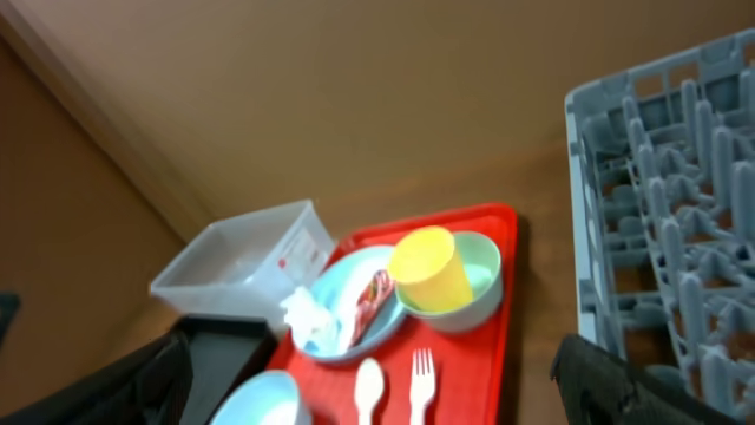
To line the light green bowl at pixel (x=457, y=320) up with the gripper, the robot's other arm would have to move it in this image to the left.
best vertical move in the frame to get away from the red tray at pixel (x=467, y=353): up
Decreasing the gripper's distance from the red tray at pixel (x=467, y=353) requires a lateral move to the right.
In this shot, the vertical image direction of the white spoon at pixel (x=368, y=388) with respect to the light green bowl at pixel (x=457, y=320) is down.
